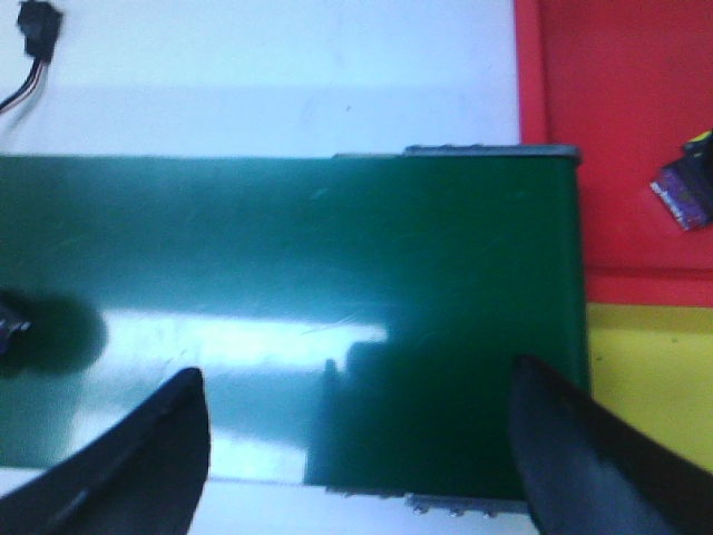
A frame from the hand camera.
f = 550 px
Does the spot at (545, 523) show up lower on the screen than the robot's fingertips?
yes
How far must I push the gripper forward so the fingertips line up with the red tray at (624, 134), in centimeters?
22.3
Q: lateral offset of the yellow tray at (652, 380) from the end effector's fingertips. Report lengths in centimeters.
right 15.1
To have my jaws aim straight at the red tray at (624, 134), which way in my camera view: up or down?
up
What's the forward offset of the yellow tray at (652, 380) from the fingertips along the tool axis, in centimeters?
15.0
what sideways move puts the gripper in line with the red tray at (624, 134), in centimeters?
right 15.0
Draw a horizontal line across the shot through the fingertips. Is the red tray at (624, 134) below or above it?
above
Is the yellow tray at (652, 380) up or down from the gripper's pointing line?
down
